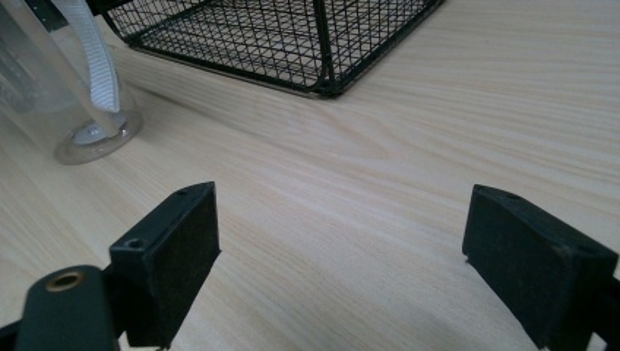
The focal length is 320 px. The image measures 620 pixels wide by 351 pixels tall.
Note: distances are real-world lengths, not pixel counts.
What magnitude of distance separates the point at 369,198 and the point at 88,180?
189 mm

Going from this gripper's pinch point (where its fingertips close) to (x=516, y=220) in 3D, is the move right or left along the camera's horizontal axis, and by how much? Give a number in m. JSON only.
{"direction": "right", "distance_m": 0.041}

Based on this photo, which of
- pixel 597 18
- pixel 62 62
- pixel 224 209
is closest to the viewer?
pixel 224 209

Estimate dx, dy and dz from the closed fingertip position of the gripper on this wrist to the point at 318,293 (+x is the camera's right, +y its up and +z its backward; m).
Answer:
(-0.005, -0.042, -0.017)

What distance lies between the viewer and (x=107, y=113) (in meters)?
0.23

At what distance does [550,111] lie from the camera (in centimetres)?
17.8

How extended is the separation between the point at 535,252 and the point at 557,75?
18.7 centimetres

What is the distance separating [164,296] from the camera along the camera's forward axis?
2.44 inches

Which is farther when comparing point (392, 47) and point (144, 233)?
point (392, 47)

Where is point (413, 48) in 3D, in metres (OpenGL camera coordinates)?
(0.084, 0.103, -0.258)

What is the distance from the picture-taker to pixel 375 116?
20.5 cm

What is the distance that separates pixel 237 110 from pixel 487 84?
175 mm

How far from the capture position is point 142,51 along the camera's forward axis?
374mm

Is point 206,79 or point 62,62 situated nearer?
point 62,62

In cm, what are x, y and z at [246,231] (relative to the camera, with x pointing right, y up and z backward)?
(-3.2, -2.8, -15.9)

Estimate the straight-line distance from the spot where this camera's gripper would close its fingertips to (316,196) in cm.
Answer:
5.4

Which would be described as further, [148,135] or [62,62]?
[148,135]

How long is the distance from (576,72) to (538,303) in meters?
0.20

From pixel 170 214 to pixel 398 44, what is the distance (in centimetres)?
25.5

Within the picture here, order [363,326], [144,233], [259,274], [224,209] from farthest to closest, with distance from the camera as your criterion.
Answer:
[224,209]
[259,274]
[363,326]
[144,233]

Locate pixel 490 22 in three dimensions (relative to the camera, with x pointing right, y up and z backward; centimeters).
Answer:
(15.3, 12.9, -26.6)

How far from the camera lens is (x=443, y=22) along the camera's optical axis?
281mm

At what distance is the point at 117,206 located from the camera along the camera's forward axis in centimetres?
19.0

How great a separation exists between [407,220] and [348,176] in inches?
1.61

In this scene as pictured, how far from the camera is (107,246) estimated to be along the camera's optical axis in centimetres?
16.9

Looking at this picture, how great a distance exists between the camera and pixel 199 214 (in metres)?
0.07

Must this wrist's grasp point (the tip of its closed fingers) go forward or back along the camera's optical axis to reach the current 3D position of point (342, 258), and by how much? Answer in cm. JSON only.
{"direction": "forward", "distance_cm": 2.6}
